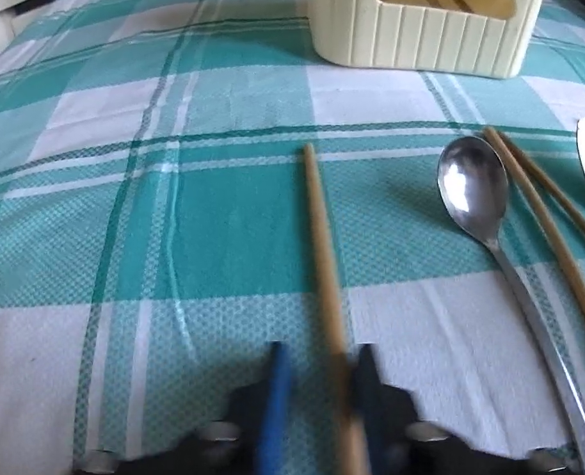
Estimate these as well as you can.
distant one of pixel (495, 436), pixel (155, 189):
pixel (155, 189)
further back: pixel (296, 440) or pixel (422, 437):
pixel (296, 440)
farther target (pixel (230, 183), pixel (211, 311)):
pixel (230, 183)
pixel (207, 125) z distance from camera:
0.209 metres
